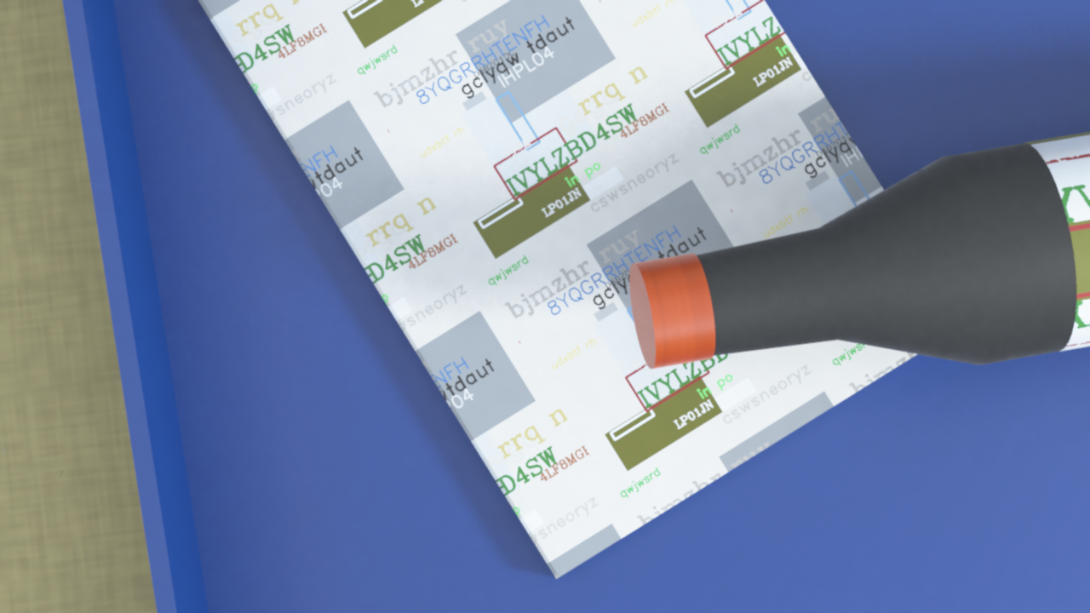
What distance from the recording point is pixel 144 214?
2.953 feet

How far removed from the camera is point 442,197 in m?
0.894

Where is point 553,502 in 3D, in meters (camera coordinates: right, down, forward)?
(0.002, 0.058, 0.888)

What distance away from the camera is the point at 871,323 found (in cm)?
83.8

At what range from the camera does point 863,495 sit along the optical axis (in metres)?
0.901

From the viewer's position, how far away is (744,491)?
90.1cm

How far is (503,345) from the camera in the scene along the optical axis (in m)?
0.891

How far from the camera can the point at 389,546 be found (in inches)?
35.45

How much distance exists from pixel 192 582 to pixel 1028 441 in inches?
9.87

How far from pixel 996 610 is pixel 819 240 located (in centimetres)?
13.6

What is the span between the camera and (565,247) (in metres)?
0.893

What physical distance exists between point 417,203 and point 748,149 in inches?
3.91

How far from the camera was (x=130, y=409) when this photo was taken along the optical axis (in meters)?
0.831

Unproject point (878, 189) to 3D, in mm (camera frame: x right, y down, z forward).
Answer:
(98, -35, 893)

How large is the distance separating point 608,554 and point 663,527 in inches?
0.72

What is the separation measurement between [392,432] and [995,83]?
209 mm

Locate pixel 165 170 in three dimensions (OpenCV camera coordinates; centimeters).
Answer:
(-11.4, -4.1, 90.7)

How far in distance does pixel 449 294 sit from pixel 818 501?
0.126m
